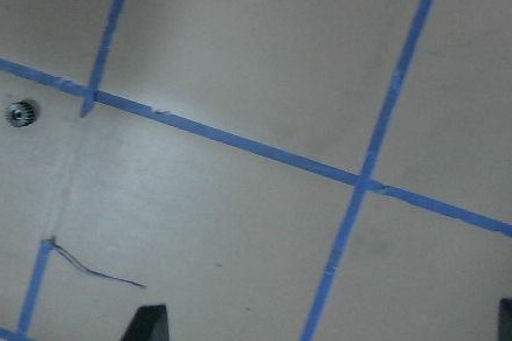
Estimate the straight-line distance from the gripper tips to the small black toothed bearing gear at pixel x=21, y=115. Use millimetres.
The small black toothed bearing gear at pixel x=21, y=115 is 400 mm away.
